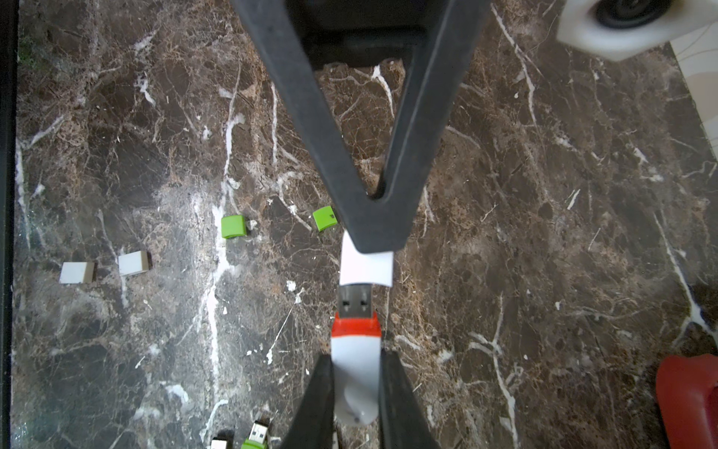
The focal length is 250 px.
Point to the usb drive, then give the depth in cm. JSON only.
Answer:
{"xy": [355, 335], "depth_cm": 8.7}

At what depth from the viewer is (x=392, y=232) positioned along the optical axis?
7.5 centimetres

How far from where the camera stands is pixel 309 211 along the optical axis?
23.4 centimetres

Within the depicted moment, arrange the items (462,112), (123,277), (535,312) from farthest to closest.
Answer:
1. (462,112)
2. (535,312)
3. (123,277)

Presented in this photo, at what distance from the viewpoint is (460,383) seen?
0.222 metres

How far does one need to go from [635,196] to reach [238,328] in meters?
0.417

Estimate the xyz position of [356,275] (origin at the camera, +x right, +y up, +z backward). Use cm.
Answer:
(-0.1, -1.6, -8.2)

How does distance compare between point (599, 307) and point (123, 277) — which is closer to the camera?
point (123, 277)

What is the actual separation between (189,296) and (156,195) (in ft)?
0.297

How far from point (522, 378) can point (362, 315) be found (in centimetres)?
22.5

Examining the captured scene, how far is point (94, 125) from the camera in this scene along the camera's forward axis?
23.0 centimetres

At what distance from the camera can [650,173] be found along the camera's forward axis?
275mm

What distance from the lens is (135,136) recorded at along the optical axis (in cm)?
23.1

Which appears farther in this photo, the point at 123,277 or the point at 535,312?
the point at 535,312

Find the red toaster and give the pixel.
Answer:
[687, 401]

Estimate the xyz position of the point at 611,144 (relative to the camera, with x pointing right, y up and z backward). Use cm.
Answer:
(27.9, 8.0, -27.6)

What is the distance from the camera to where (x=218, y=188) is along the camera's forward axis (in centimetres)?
23.1

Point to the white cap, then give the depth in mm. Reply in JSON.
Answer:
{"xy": [365, 268], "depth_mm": 82}

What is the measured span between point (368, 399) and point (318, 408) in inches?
1.20

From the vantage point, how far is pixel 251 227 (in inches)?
8.96
